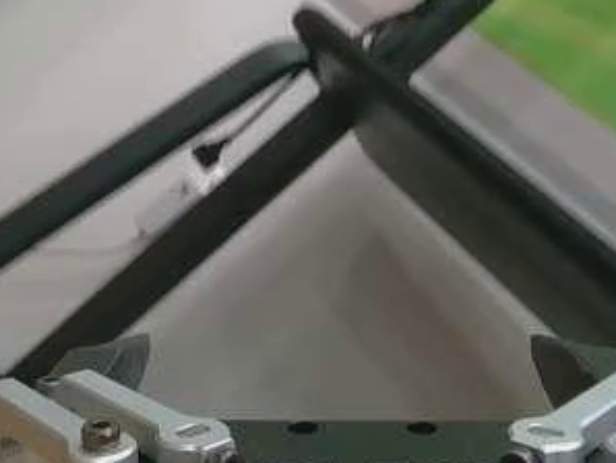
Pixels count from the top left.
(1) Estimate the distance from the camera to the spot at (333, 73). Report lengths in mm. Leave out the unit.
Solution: 711
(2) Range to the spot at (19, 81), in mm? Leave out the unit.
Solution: 1188
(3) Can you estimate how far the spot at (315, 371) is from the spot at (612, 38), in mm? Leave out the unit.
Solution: 505
